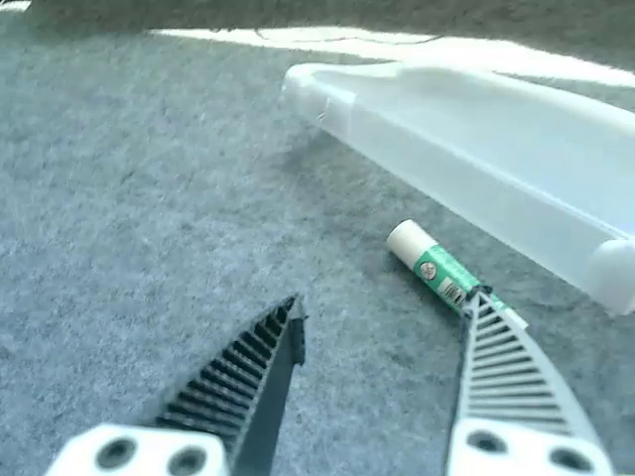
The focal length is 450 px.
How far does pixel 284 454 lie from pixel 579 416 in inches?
6.07

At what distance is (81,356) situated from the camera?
236mm

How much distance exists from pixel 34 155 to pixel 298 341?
0.29 metres

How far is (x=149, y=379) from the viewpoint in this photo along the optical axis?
0.23 m

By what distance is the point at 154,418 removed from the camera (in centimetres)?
8.1

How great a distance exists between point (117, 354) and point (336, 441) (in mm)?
122

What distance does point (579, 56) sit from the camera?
33.4 centimetres

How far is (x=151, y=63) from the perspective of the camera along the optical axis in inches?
14.43

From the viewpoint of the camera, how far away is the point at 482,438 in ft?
0.25

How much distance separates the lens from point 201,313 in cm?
24.4

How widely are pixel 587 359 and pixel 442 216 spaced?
0.10 metres

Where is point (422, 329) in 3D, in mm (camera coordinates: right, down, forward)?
(53, 47, 231)

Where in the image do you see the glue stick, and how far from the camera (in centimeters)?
(437, 270), 23.0 centimeters

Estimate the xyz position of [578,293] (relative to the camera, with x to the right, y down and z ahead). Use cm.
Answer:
(13.5, 2.8, 23.4)

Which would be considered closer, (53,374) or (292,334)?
(292,334)

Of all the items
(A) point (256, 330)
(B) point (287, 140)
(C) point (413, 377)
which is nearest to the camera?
(A) point (256, 330)

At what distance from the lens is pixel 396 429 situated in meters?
0.21

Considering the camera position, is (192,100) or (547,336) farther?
(192,100)
